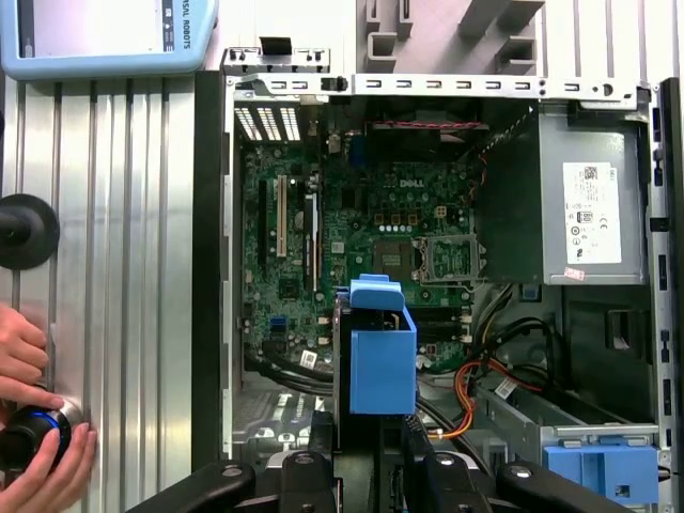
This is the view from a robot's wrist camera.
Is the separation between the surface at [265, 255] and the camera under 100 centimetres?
yes
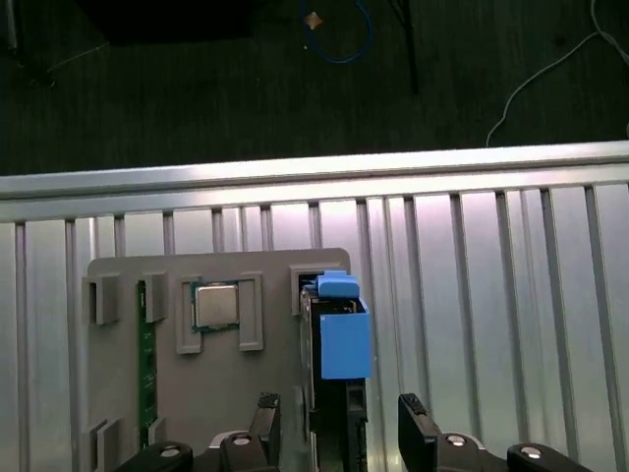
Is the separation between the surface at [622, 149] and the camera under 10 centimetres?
no
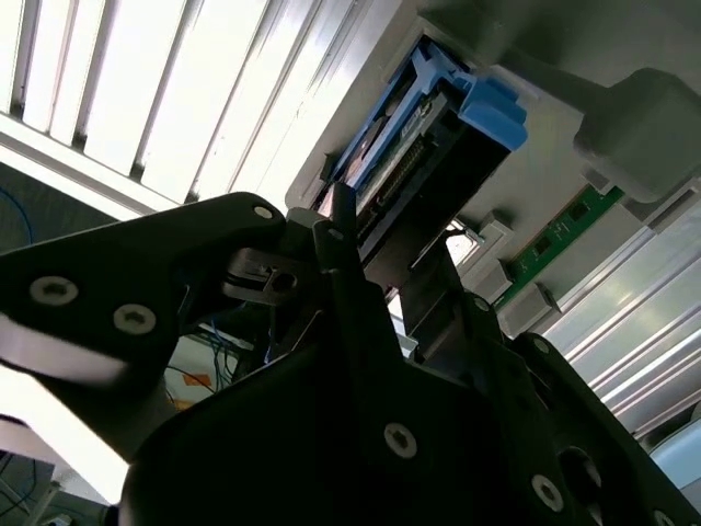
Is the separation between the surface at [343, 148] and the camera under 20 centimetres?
no
